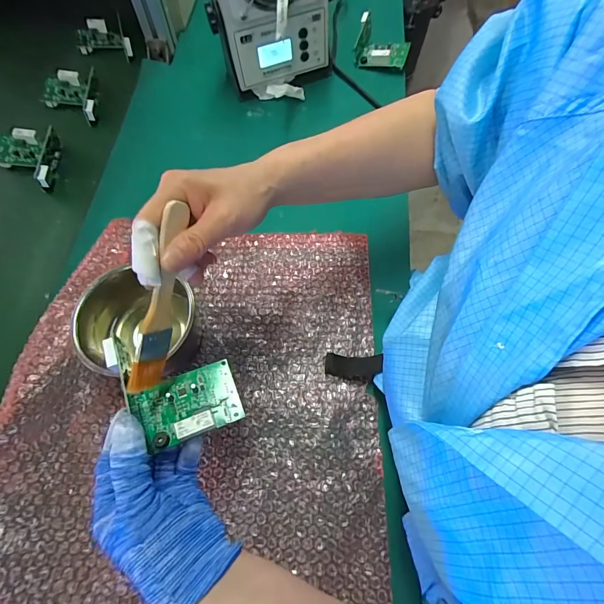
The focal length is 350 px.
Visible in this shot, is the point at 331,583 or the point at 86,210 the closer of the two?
the point at 331,583

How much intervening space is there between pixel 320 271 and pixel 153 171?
343 mm

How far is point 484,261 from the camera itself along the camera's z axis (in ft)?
0.70

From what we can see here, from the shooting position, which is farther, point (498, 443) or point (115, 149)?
point (115, 149)

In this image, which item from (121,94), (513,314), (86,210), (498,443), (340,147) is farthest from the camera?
(121,94)

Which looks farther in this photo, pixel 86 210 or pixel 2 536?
pixel 86 210

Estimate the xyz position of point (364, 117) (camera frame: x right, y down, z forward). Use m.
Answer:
(0.057, -0.167, 0.314)

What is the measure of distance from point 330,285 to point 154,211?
9.75 inches

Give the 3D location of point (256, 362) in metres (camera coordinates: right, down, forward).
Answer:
(-0.053, 0.071, 0.405)

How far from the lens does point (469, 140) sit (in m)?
0.27

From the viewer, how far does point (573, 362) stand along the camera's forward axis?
0.16 m

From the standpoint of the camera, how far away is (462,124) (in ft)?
0.86

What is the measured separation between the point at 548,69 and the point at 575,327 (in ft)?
0.55

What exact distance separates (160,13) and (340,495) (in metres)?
0.75

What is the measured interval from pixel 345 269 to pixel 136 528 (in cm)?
33.3

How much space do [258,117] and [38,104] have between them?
1.179 ft

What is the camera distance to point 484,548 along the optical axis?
0.17 metres

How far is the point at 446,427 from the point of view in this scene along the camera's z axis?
0.19 meters

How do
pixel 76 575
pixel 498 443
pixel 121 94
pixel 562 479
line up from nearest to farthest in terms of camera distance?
pixel 562 479, pixel 498 443, pixel 76 575, pixel 121 94

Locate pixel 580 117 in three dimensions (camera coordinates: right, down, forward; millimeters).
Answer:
(155, -103, 194)

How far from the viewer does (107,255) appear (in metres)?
0.43

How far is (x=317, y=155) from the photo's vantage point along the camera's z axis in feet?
0.95

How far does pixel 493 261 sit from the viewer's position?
20.7 cm
